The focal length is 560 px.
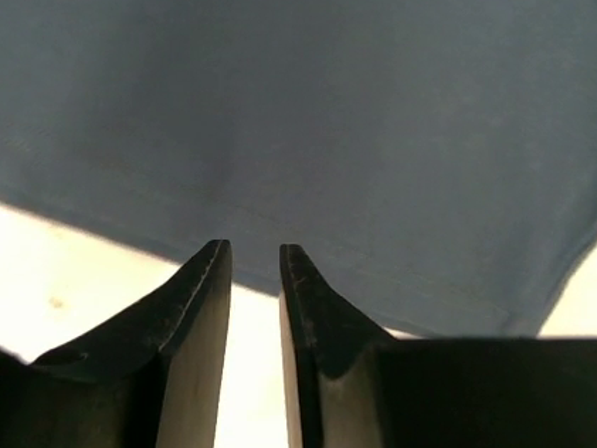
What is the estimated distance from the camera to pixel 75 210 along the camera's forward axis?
7.60 inches

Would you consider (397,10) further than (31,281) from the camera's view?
No

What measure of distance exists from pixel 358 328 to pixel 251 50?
0.119 metres

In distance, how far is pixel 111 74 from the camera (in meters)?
0.175

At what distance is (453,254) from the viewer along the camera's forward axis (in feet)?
0.737

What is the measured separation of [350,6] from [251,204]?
0.252 feet

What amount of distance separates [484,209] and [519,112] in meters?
0.039

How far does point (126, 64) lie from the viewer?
0.574 feet

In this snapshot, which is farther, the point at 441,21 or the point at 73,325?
the point at 73,325

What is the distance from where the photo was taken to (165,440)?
71 millimetres

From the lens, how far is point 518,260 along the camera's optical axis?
231mm

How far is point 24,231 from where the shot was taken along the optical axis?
19.4 cm

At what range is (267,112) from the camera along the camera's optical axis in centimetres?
18.9

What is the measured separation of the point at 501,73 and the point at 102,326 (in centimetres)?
16.4

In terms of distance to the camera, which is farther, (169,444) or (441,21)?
(441,21)

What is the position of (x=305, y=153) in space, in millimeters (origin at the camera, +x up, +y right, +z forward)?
(25, 2, 197)

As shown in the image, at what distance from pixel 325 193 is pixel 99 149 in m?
0.081

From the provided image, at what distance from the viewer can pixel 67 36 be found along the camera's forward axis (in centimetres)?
16.8

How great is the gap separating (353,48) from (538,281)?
12.8 centimetres

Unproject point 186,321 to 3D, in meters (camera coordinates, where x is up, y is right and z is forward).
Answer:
(-0.016, -0.019, 0.092)

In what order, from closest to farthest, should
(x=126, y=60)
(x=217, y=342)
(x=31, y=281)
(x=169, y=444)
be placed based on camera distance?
(x=169, y=444) → (x=217, y=342) → (x=126, y=60) → (x=31, y=281)

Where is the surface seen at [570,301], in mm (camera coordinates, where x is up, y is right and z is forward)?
(-33, 117, 244)

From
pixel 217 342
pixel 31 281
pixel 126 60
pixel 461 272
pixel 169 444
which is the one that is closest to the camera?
pixel 169 444
